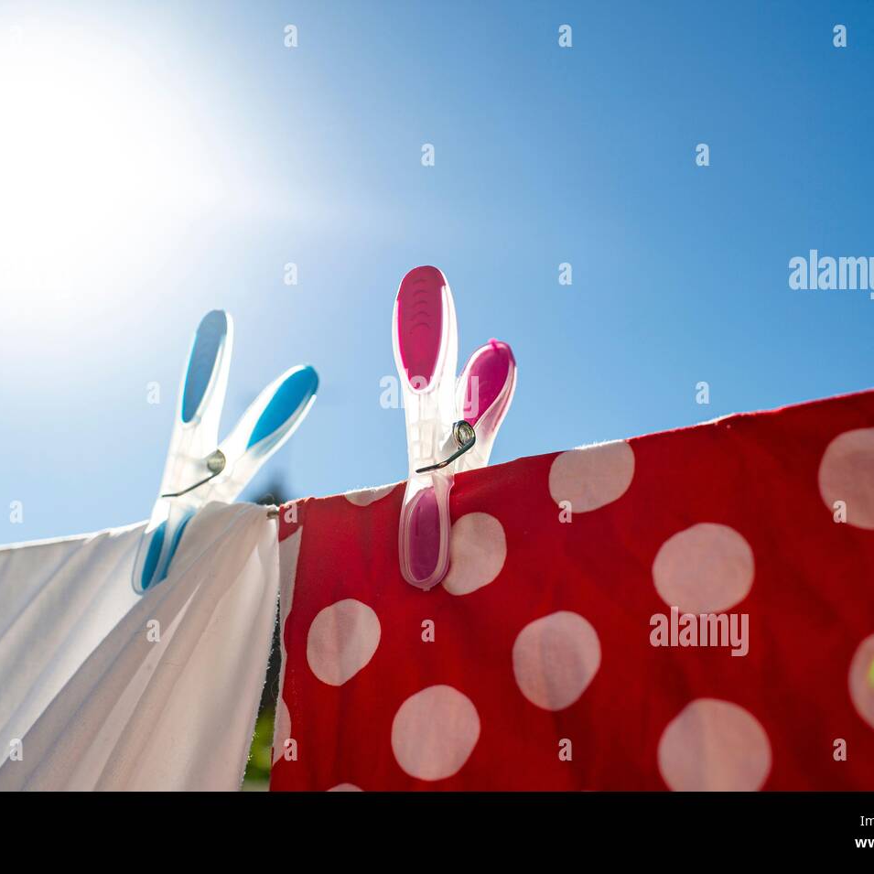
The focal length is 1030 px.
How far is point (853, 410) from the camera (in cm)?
20.5
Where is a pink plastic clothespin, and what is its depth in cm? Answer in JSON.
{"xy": [440, 414], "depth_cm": 24.4}
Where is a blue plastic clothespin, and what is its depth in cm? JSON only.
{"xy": [201, 447], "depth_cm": 27.6}
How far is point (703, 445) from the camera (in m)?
0.219
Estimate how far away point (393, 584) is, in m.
0.245
